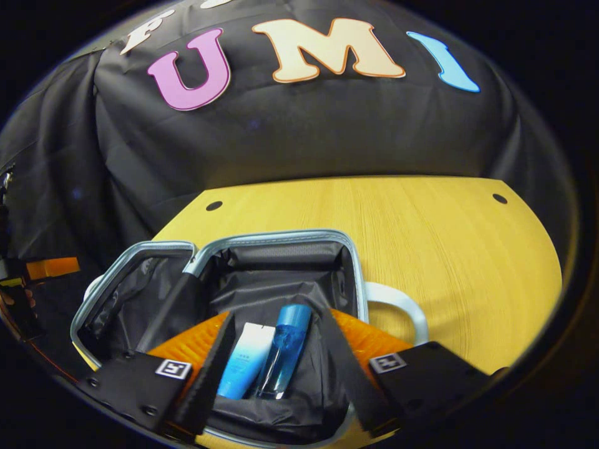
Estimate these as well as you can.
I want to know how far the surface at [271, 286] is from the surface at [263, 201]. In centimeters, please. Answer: 32.8 centimeters
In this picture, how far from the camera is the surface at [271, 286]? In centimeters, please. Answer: 30.2 centimeters, roughly.
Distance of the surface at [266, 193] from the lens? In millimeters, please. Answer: That's 606 millimeters.
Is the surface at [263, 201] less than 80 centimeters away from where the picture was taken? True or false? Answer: True.
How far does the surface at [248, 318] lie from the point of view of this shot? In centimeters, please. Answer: Roughly 25.9 centimeters from the viewpoint.
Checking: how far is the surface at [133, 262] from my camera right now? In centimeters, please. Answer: Looks like 32.9 centimeters.
